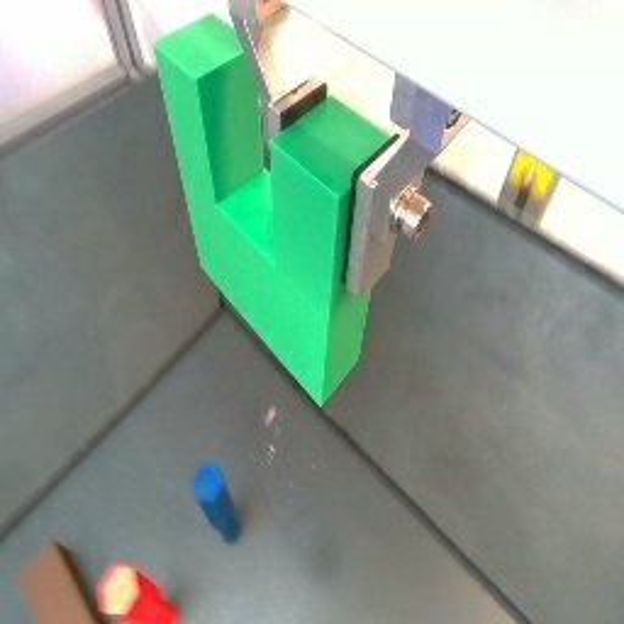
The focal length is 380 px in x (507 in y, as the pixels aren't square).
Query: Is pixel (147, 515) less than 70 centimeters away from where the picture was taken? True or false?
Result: true
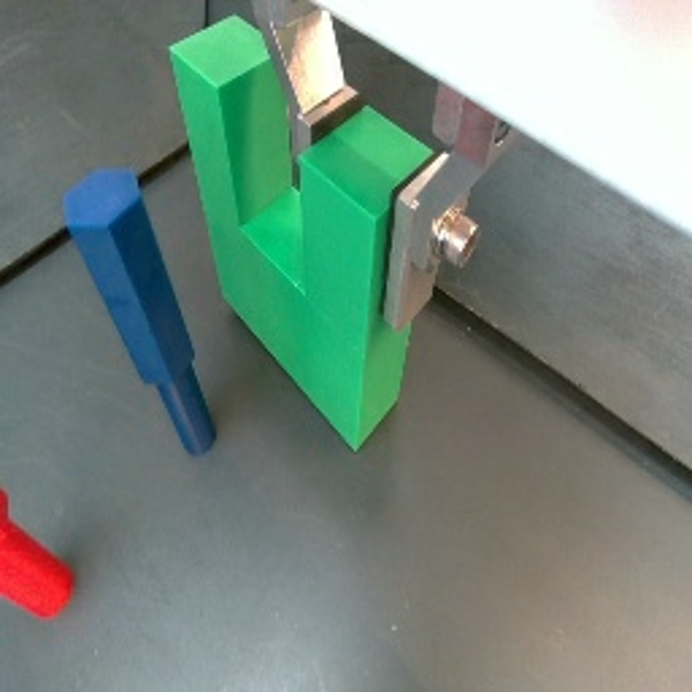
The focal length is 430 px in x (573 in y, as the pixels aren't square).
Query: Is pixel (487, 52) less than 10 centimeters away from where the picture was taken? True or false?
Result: true
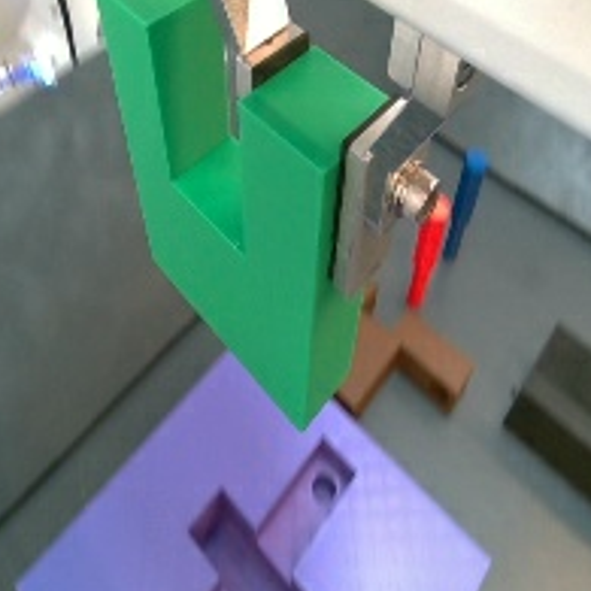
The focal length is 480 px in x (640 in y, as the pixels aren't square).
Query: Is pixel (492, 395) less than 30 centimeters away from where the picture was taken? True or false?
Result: false
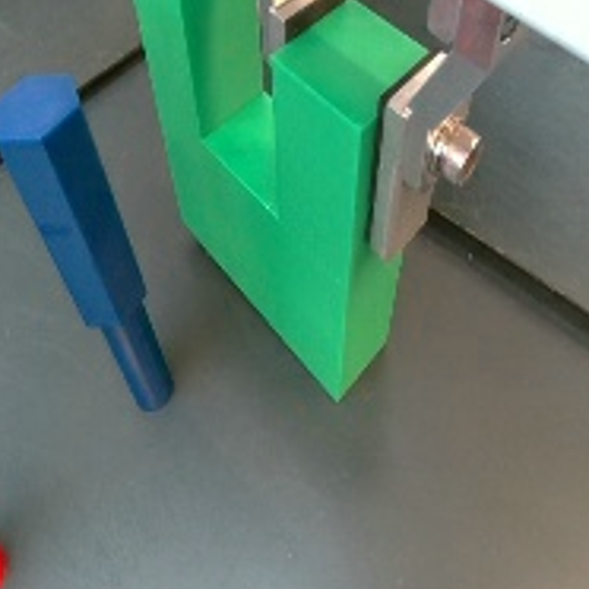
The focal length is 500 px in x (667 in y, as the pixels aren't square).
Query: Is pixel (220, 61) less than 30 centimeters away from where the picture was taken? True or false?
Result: true
